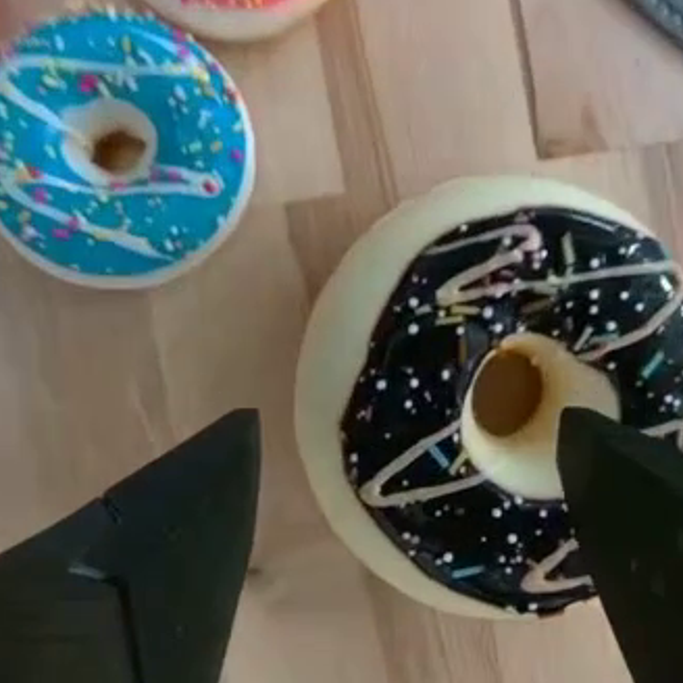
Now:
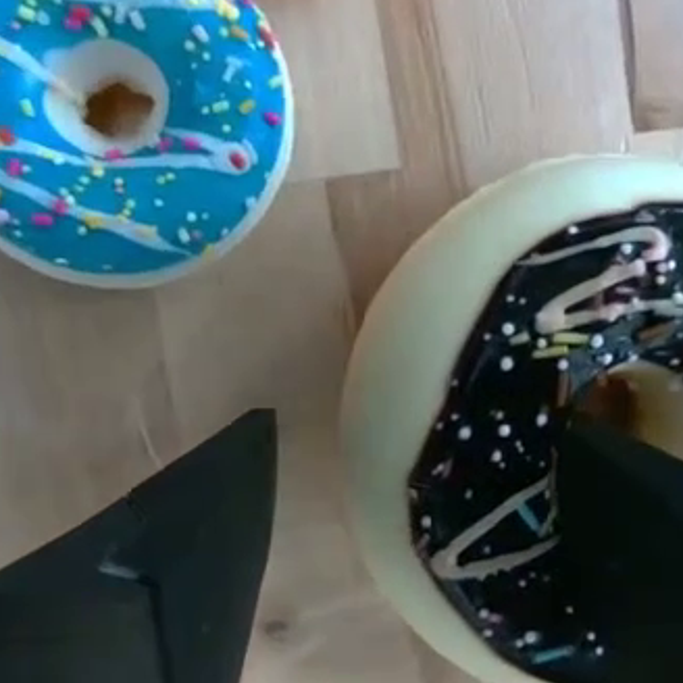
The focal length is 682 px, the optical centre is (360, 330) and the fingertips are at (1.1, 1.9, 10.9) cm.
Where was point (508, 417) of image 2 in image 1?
[417, 372]
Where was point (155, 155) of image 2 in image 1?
[146, 184]
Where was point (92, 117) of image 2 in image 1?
[98, 157]
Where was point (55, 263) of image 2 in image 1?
[69, 268]
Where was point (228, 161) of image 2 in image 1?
[201, 188]
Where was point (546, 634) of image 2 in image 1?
[461, 555]
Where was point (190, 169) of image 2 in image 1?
[173, 195]
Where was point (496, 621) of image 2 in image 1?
[416, 542]
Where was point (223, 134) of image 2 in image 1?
[198, 167]
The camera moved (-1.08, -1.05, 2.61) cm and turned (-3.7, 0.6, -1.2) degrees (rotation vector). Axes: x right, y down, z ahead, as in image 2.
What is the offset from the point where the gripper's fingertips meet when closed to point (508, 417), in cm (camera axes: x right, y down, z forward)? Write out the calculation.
Same point in image 1: (417, 372)
Lens distortion: small
Without the rotation = (417, 372) rotated by (3.7, -0.6, 1.2) degrees = (409, 329)
Parallax in x = 409 - 508 = -99 px
Pixels from centre = 409 - 360 = 49 px
Depth = (focal length * move right - pixels from centre * move ahead) / parallax = (682 * (-1.08) - 49 * 2.61) / (-99) = (-736.56 - 127.89) / (-99) = -864.45 / (-99) = 8.7 cm
Right of the camera = (x - centre x) * depth / focal length = (508 - 360) * 8.7 / 682 = 1.9 cm
Down from the camera = (y - centre y) * depth / focal length = (417 - 330) * 8.7 / 682 = 1.1 cm
From the fingertips = (right, down, depth) - fingertips = (1.9, 1.1, 8.7) - (1.1, 1.9, 10.9) = (0.8, -0.8, -2.2) cm
If I closed now, would that point be between the fingertips? maybe
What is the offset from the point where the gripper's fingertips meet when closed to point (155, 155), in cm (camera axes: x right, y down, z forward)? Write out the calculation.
Same point in image 1: (146, 184)
Lens distortion: small
Without the rotation = (146, 184) rotated by (3.7, -0.6, 1.2) degrees = (138, 132)
Parallax in y = 132 - 155 = -23 px
Pixels from centre = 132 - 330 = -198 px
Depth = (focal length * move down - pixels from centre * move ahead) / parallax = (682 * (-1.05) - (-198) * 2.61) / (-23) = (-716.1 - (-516.78)) / (-23) = -199.32 / (-23) = 8.7 cm
Right of the camera = (x - centre x) * depth / focal length = (155 - 360) * 8.7 / 682 = -2.6 cm
Down from the camera = (y - centre y) * depth / focal length = (155 - 330) * 8.7 / 682 = -2.2 cm
From the fingertips = (right, down, depth) - fingertips = (-2.6, -2.2, 8.7) - (1.1, 1.9, 10.9) = (-3.7, -4.1, -2.2) cm
If I closed now, would that point be between the fingertips? no
